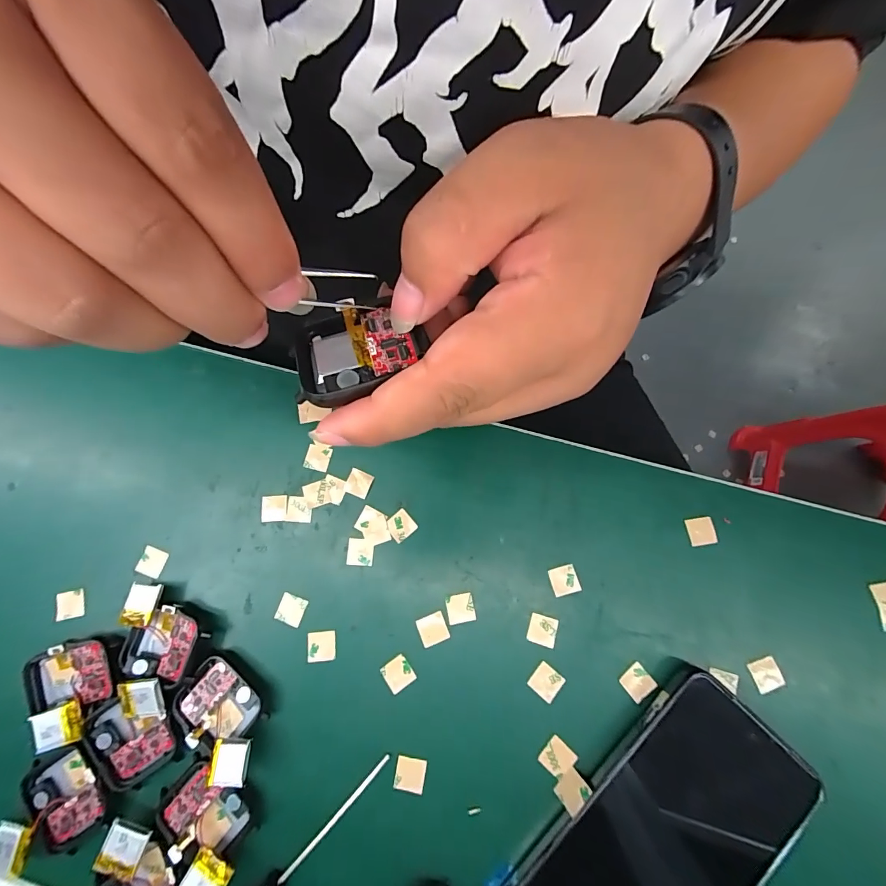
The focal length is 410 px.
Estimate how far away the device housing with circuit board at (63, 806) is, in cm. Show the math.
Edges: (36, 762), (75, 846)
True span ≈ 4.8 cm
Span in the image = √((75 − 36)² + (846 − 762)²) = 93 px
Depth = focal length × true span / span in the image = 410 × 4.8 / 93 = 21.2 cm
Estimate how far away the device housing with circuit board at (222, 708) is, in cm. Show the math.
Edges: (246, 681), (184, 743)
True span ≈ 4.7 cm
Span in the image = √((246 − 184)² + (743 − 681)²) = 88 px
Depth = focal length × true span / span in the image = 410 × 4.7 / 88 = 21.9 cm
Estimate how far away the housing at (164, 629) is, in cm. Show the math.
Edges: (164, 585), (164, 686)
True span ≈ 5.6 cm
Span in the image = 686 − 585 = 101 px
Depth = focal length × true span / span in the image = 410 × 5.6 / 101 = 22.7 cm
